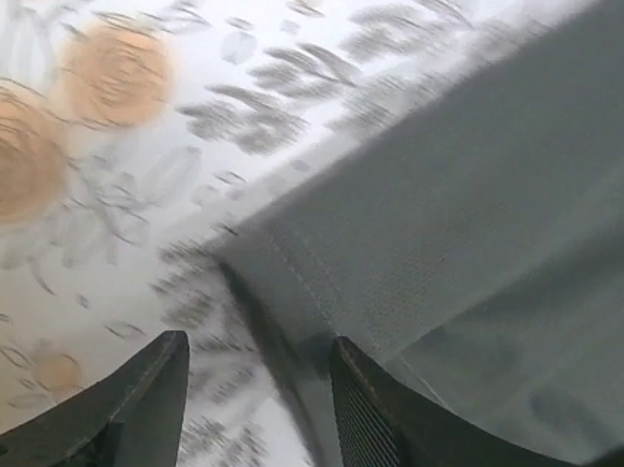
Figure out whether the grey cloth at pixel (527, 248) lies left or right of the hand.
right

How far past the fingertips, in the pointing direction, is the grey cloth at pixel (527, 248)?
~1.5 inches

